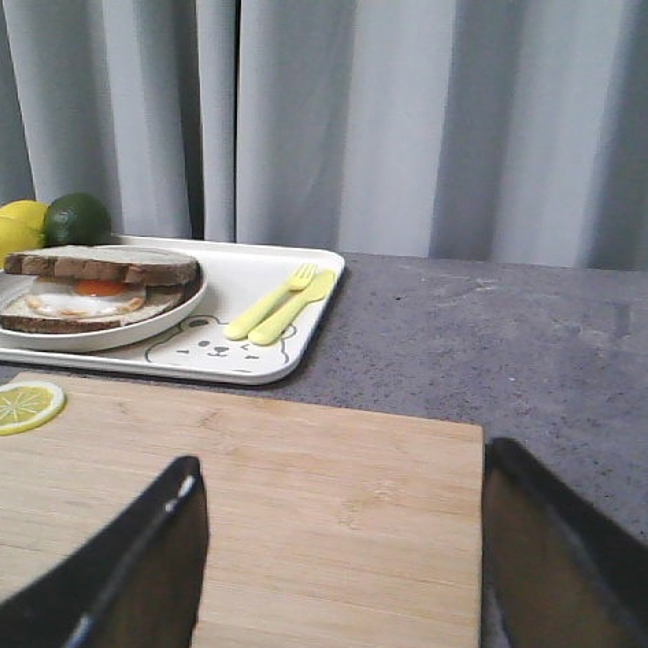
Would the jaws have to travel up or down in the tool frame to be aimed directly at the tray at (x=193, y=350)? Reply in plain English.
For pointing at the tray at (x=193, y=350), the required vertical shift in the end effector's frame is down.
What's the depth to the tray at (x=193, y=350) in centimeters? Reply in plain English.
The depth of the tray at (x=193, y=350) is 54 centimetres.
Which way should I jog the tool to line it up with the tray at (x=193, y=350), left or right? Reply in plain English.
The side of the gripper that the tray at (x=193, y=350) is on is the left.
